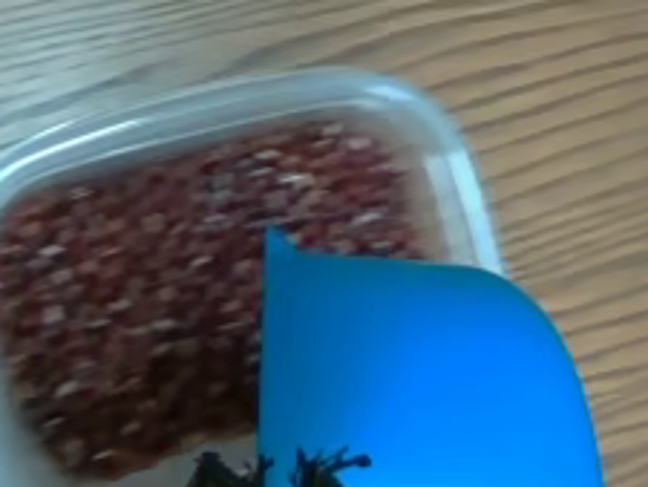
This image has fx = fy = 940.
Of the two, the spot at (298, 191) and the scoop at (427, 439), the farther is the spot at (298, 191).
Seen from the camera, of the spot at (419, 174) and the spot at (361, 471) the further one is the spot at (419, 174).
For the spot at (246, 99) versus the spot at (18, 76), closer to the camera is the spot at (246, 99).
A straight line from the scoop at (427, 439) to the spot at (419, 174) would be 19.5 cm long.
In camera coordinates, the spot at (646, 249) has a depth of 38.5 cm.
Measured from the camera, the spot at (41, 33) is 31.8 cm away.
